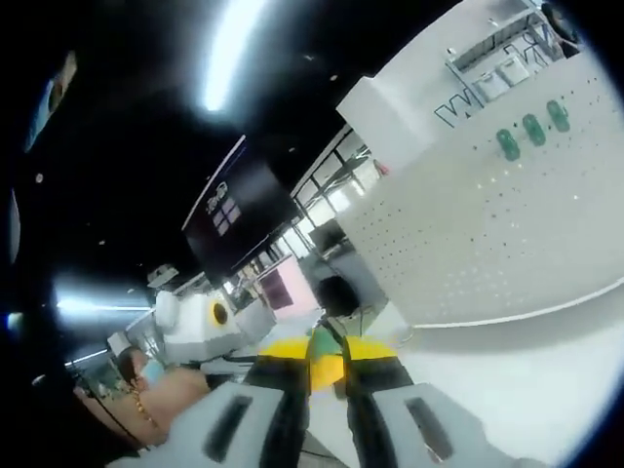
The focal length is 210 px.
From where this photo was taken, how far away is the plate at (x=487, y=224) (feet)? Answer in a sentence. The distance between the camera and the plate at (x=487, y=224) comes out to 0.8 feet.
Quick one: depth of the surface at (x=232, y=139) (feet)? Answer in a sentence. From where the picture was taken, the surface at (x=232, y=139) is about 7.7 feet away.
distance from camera to the surface at (x=425, y=113) (feet)? Answer in a sentence. The surface at (x=425, y=113) sits 6.8 feet from the camera.
the depth at the surface at (x=231, y=295) (feet)? Answer in a sentence. The depth at the surface at (x=231, y=295) is 17.1 feet.
